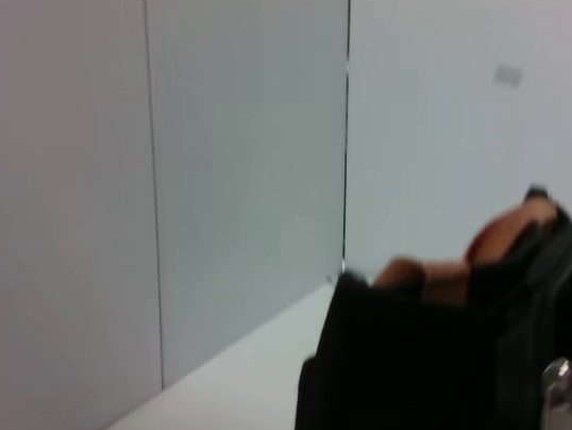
Prompt: Give the depth of the spot at pixel (x=168, y=413) relative to the camera. (in metres) No need to be exact. Reply in plain English.
Response: The spot at pixel (x=168, y=413) has a depth from the camera of 0.55 m.

Prompt: Tell me the distance from the camera to the spot at pixel (x=181, y=159). (in metres) No need to be exact. Reply in plain English.
Response: From the viewpoint of this photo, the spot at pixel (x=181, y=159) is 0.58 m away.

Prompt: Tell me the distance from the camera to the spot at pixel (x=441, y=142). (in metres) No need to be exact. Reply in plain English.
Response: From the viewpoint of this photo, the spot at pixel (x=441, y=142) is 0.83 m away.

Prompt: 1 m — is the spot at pixel (x=469, y=86) closer than that to the camera?
Response: yes

